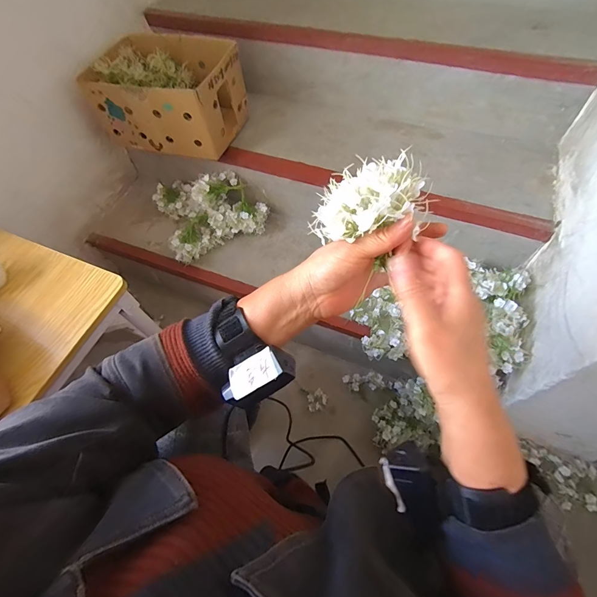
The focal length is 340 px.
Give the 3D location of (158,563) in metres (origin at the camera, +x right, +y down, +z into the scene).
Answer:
(-0.078, 0.147, 0.198)

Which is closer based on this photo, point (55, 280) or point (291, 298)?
point (291, 298)

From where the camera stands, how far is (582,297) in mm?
511

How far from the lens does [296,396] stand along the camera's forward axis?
86.6cm

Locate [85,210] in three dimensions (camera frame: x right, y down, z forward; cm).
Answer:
(-59.2, -24.7, 93.0)

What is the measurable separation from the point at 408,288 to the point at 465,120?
2.371 ft

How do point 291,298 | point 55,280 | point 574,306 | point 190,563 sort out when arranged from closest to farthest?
point 190,563
point 291,298
point 574,306
point 55,280

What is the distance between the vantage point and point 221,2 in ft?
3.173

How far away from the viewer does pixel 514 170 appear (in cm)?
74.6

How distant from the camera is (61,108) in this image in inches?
31.15

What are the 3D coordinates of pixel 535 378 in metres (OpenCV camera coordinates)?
(0.394, 0.131, 0.576)

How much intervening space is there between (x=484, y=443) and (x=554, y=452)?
2.470 feet

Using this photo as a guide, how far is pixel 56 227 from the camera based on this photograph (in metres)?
0.904

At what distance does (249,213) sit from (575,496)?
0.940 metres

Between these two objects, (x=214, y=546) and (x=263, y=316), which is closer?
(x=214, y=546)

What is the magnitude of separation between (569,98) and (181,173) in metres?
0.981

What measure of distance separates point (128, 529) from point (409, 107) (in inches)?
36.44

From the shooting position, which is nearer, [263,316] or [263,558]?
[263,558]

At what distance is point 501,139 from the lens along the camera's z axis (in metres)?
0.794

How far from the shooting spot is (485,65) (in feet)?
2.227

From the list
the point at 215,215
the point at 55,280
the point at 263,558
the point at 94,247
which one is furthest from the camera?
the point at 94,247

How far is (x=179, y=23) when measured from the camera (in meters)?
0.863

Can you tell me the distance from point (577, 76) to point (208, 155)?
78.3 cm
